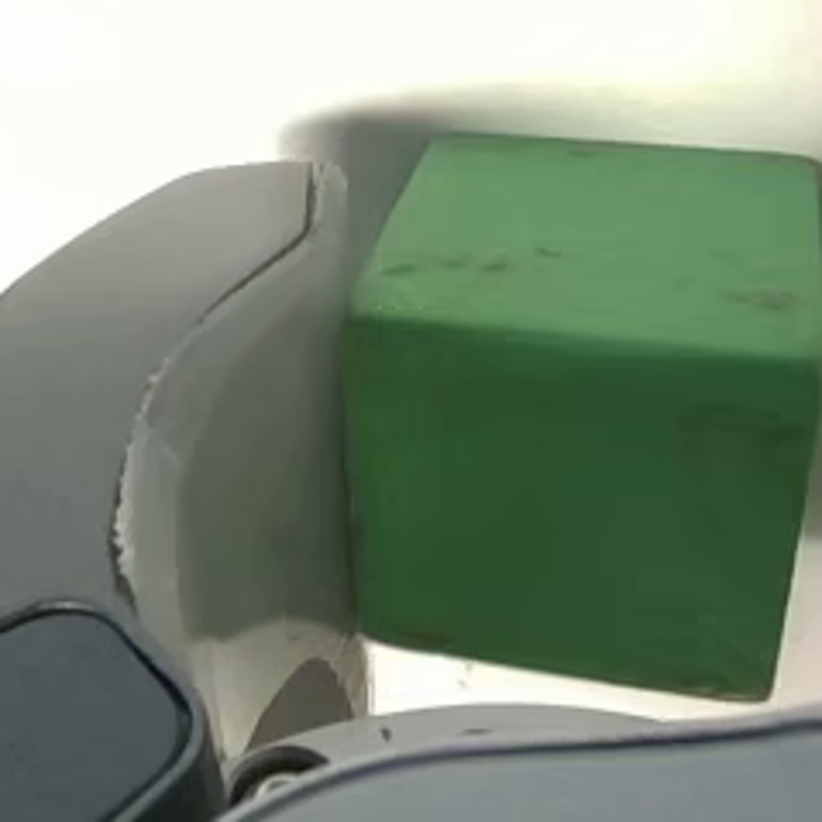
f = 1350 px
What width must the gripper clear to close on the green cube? 40 mm.
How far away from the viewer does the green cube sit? 113 mm.
